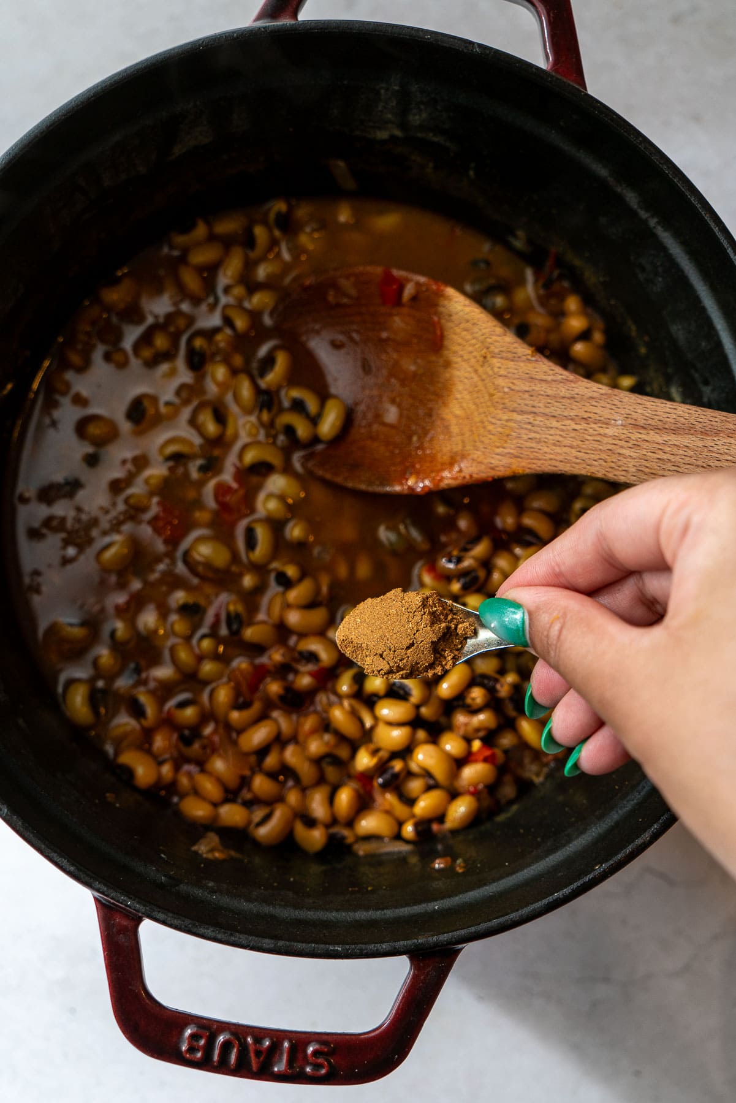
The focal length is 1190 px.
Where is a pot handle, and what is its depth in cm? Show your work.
Location: (260, 1042)
Endpoints: (111, 999), (413, 1042)
Size in the image = √((413 − 111)² + (1042 − 999)²) = 305 px
True size ≈ 8.9 cm
Depth = focal length × true size ÷ size in the image = 1190 × 8.9 ÷ 305 = 34.7 cm
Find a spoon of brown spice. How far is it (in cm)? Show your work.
Location: (413, 635)
Endpoints: (336, 635), (510, 644)
Size in the image = √((510 − 336)² + (644 − 635)²) = 174 px
True size ≈ 4.9 cm
Depth = focal length × true size ÷ size in the image = 1190 × 4.9 ÷ 174 = 33.5 cm
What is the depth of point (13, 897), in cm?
43.2
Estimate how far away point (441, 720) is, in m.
0.428
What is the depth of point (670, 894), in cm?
43.5
